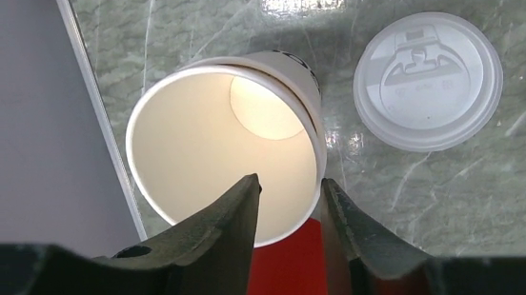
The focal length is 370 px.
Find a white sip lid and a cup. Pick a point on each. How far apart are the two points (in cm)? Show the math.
White sip lid: at (429, 78), depth ≈ 24.9 cm
Cup: at (227, 118), depth ≈ 25.3 cm
Offset across the image ≈ 13.8 cm
Depth offset = 25.3 - 24.9 = 0.4 cm
Distance = √(offset across the image² + depth offset²) = √(13.8² + 0.4²) = 13.8 cm
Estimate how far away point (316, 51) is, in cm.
26.5
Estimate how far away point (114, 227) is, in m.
0.35
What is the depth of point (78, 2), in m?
0.28
